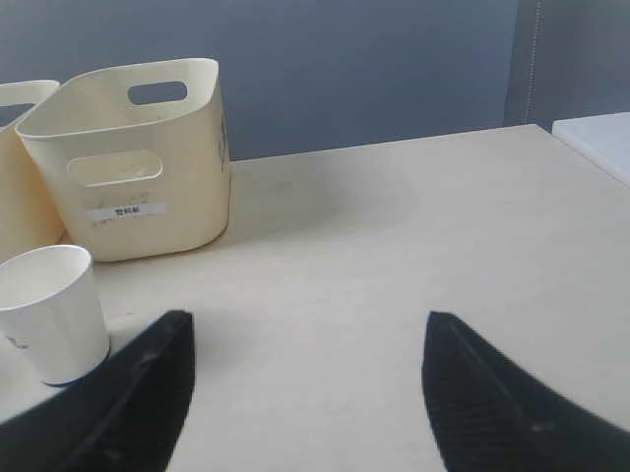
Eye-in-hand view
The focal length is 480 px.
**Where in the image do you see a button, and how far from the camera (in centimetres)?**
not in frame

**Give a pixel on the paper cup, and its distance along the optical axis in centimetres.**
<54, 310>, 32 centimeters

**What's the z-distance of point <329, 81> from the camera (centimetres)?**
95 centimeters

